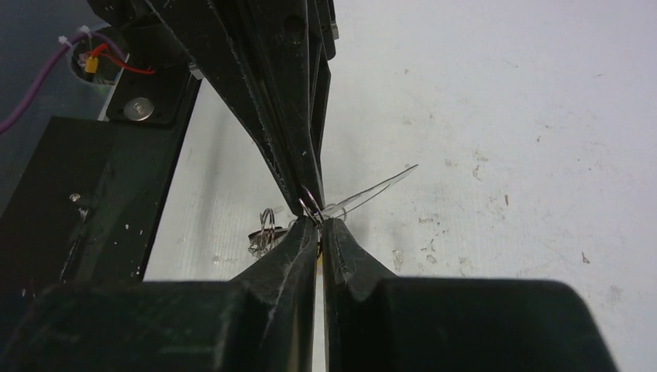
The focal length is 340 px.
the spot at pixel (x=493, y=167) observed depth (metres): 0.372
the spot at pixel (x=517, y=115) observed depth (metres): 0.407
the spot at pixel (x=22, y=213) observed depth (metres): 0.301
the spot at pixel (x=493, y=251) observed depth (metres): 0.329
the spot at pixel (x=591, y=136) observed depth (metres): 0.403
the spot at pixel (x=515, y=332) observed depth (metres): 0.031
